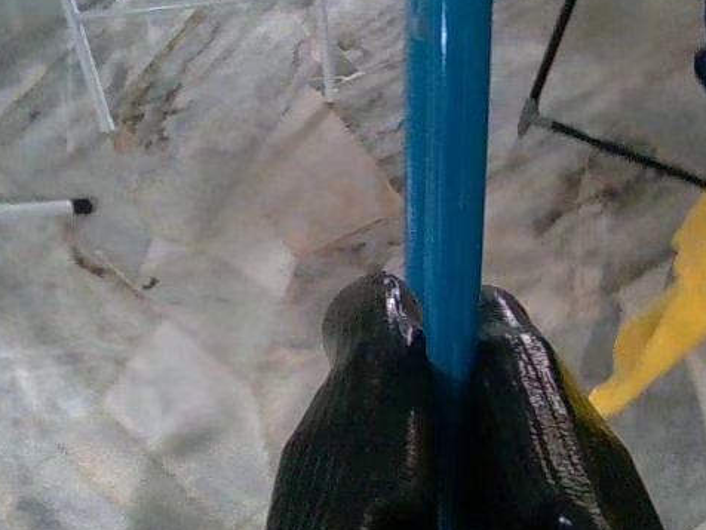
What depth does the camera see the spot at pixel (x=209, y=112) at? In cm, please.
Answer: Around 110.0 centimetres
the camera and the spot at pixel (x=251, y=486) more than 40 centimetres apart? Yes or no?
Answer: Yes
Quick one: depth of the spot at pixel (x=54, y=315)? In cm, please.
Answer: Around 90.4 centimetres
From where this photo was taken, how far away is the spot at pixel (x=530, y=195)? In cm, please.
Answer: Around 97.8 centimetres
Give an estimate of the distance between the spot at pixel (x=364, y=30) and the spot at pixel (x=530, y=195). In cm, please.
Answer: Around 49.5 centimetres
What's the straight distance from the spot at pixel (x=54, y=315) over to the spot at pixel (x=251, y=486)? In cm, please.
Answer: Around 39.8 centimetres
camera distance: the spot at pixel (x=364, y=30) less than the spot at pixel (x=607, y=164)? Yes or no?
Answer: No
